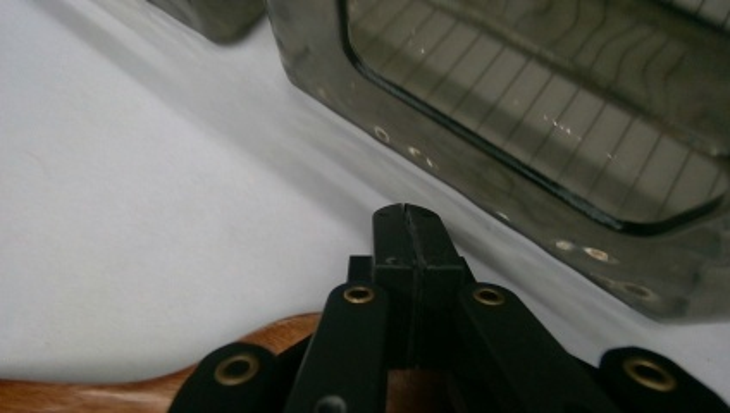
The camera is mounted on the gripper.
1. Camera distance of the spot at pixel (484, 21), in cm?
Around 6.5 cm.
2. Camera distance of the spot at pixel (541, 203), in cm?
Around 9.7 cm.
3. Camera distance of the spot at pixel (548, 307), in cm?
Around 10.9 cm.
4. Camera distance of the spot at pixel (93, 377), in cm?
Around 10.5 cm.
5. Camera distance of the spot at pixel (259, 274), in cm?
Around 11.4 cm.
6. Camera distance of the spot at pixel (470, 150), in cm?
Around 9.8 cm.
